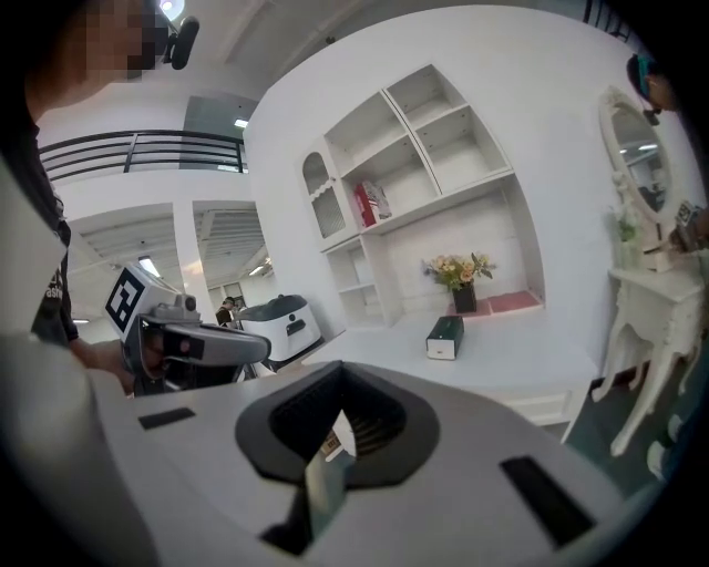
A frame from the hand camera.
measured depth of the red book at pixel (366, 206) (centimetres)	83.8
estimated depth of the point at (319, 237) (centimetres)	97.2
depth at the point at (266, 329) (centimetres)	102.8
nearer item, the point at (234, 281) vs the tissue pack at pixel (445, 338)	tissue pack at pixel (445, 338)
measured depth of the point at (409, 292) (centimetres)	98.4
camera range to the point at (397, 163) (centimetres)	76.7
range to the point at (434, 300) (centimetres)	88.0
